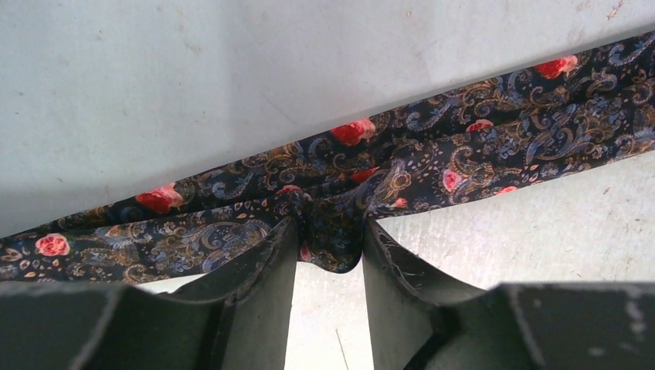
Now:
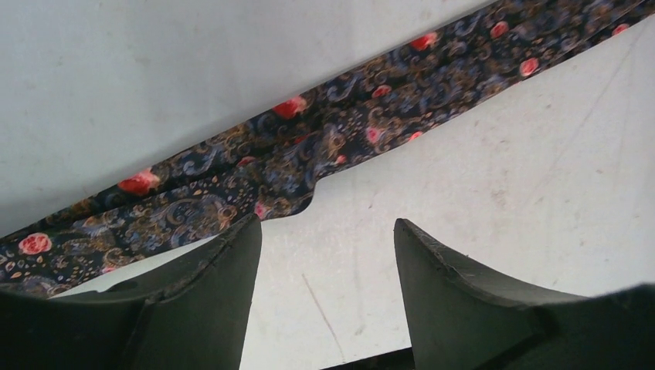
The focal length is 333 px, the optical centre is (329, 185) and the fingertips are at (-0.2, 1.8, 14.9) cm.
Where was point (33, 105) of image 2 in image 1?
[63, 84]
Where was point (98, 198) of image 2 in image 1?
[113, 209]
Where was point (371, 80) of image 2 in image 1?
[468, 110]
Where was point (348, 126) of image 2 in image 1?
[421, 163]
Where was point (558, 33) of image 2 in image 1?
out of view
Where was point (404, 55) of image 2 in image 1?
[523, 82]
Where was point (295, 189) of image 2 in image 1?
[345, 245]
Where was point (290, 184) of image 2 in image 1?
[339, 239]
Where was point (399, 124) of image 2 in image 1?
[490, 173]
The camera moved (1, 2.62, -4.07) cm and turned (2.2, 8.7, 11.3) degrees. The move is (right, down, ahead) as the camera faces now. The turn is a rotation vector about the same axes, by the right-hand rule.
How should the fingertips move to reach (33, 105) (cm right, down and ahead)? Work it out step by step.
Match in image 1: (63, 84)
Lens distortion: small
With the camera's turn undone = (63, 84) rotated by (-2.2, -8.7, -11.3) degrees = (-46, 150)
Shift in x = -46 − 33 = -79 px
Pixels from centre = -46 − 329 = -375 px
Depth = (focal length × move right − pixels from centre × move ahead) ÷ shift = (333 × 1 − (-375) × (-4.07)) ÷ (-79) = (333 − 1526.25) ÷ (-79) = -1193.25 ÷ (-79) = 15.1 cm
Right of the camera ≈ -13.6 cm
Down from the camera ≈ -3.7 cm
From the fingertips = (right, down, depth) − fingertips = (-13.6, -3.7, 15.1) − (-0.2, 1.8, 14.9) = (-13.4, -5.5, 0.2) cm
Would closing now pinch that exact spot? no
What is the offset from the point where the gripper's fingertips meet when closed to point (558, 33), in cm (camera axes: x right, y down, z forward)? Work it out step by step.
Match in image 1: out of view, so can't triangulate
Estimated depth ≈ 21.8 cm
Right of the camera ≈ 15.2 cm
Down from the camera ≈ -10.1 cm
From the fingertips = (right, down, depth) − fingertips = (15.2, -10.1, 21.8) − (-0.2, 1.8, 14.9) = (15.4, -11.9, 6.9) cm
Would closing now pinch that exact spot? no
